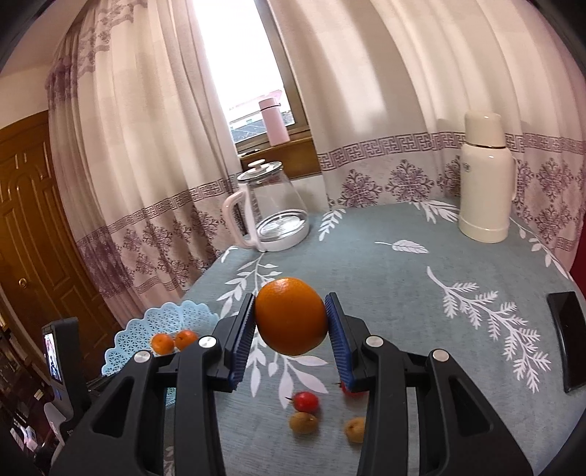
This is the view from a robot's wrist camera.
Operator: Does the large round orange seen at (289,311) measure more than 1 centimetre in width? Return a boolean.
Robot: true
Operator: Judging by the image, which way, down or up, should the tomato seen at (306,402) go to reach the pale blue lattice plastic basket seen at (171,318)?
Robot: up
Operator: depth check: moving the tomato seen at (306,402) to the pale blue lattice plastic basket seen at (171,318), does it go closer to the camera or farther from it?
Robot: farther
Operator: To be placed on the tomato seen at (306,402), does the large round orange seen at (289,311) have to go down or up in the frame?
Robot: down
